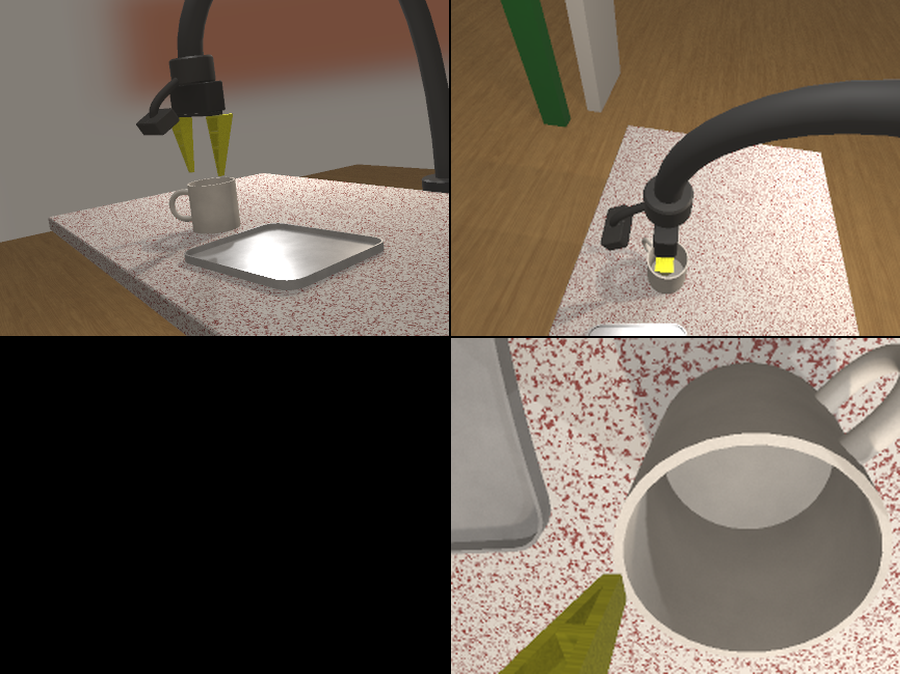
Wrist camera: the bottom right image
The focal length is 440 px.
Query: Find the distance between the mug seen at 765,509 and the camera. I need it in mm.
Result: 196 mm.
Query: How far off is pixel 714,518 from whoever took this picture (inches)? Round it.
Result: Maybe 8 in.
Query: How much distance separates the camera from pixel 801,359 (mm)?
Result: Roughly 163 mm.
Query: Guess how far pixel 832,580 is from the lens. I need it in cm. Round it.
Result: I'd estimate 15 cm.
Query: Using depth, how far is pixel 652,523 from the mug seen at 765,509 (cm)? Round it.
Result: That's roughly 6 cm.
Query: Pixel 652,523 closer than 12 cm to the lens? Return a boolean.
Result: False
